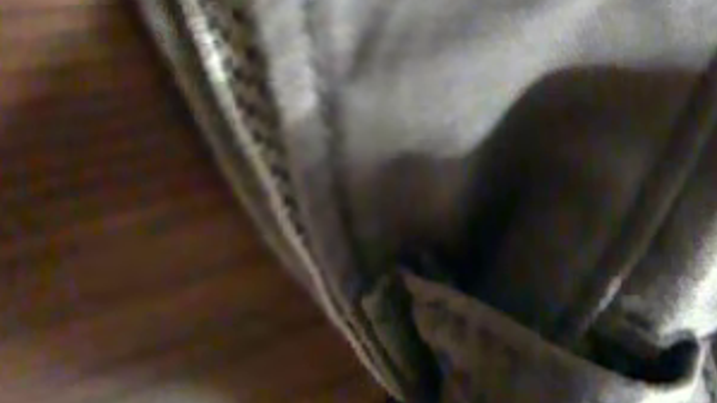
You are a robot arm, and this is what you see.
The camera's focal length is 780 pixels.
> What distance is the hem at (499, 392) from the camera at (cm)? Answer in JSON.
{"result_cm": 9}
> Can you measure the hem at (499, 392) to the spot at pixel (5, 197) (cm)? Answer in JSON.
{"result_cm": 5}
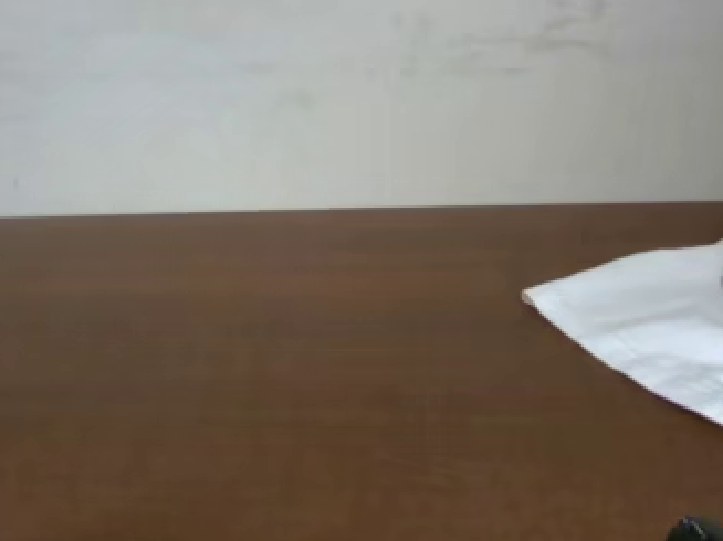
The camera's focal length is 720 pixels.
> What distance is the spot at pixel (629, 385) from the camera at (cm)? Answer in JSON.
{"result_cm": 40}
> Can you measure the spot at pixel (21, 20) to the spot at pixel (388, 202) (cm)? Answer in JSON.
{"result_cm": 34}
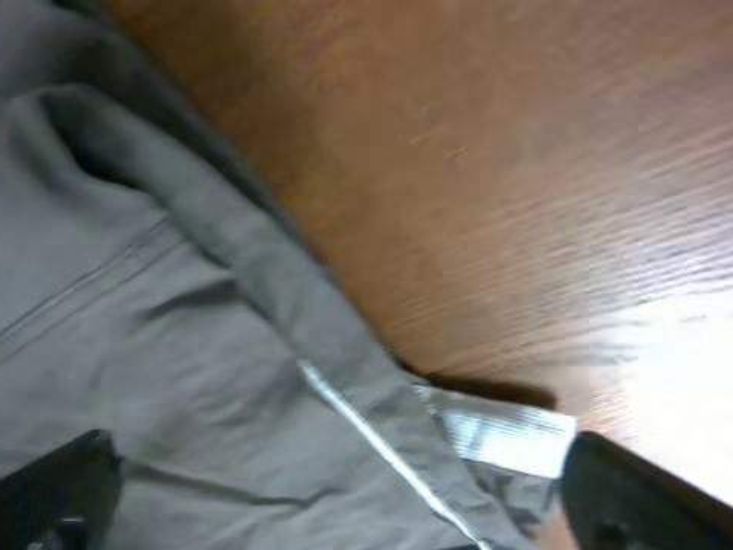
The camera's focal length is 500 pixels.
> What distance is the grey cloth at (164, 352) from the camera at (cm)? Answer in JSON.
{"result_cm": 20}
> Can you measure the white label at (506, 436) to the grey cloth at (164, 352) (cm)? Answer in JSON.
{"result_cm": 14}
